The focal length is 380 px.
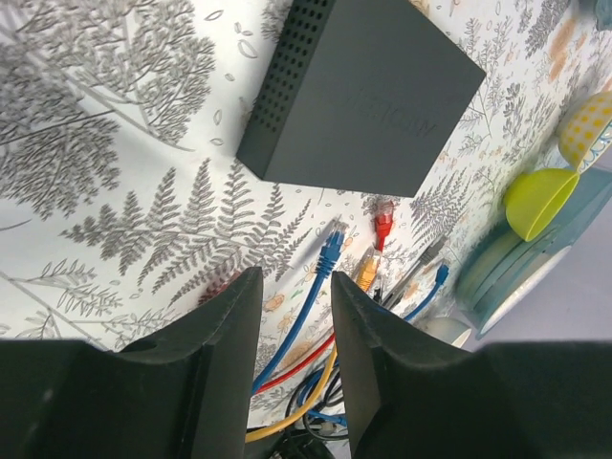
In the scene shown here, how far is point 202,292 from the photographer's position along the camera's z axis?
0.24 metres

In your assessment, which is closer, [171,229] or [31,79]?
[31,79]

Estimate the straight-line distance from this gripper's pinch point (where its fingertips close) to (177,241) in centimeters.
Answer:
8.2

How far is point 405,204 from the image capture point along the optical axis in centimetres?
34.9

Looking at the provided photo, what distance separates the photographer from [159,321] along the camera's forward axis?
0.743 feet

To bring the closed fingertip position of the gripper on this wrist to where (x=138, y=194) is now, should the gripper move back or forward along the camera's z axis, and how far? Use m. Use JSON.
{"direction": "forward", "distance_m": 0.020}

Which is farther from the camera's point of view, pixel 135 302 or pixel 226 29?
pixel 135 302

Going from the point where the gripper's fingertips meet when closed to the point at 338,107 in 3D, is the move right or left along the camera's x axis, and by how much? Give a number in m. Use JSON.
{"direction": "right", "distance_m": 0.021}

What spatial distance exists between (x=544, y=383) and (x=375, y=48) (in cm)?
17.6

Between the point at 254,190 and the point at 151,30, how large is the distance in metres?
0.10

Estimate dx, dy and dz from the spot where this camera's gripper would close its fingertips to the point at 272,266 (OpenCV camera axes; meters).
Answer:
(-0.017, 0.006, 0.119)

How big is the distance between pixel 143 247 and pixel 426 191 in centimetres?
27.2

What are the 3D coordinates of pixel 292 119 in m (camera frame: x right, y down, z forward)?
(-0.003, -0.051, 0.168)

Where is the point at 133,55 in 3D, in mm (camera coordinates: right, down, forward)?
(-60, -65, 136)

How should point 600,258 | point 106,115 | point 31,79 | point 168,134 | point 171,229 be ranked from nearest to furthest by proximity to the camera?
point 31,79
point 106,115
point 168,134
point 171,229
point 600,258

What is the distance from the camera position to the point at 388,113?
0.21m

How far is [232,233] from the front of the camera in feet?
0.73

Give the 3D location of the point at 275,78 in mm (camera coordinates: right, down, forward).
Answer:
(-10, -70, 171)

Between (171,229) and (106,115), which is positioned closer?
(106,115)

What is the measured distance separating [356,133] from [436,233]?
11.32 inches

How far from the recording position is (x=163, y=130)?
0.16 metres

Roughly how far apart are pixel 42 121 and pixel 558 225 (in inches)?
27.24

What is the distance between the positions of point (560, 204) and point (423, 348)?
1.982 feet

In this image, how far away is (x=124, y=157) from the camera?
0.15m

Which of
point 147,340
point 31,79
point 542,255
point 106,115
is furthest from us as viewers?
point 542,255

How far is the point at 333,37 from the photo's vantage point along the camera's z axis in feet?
0.51

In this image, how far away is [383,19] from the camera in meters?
0.17
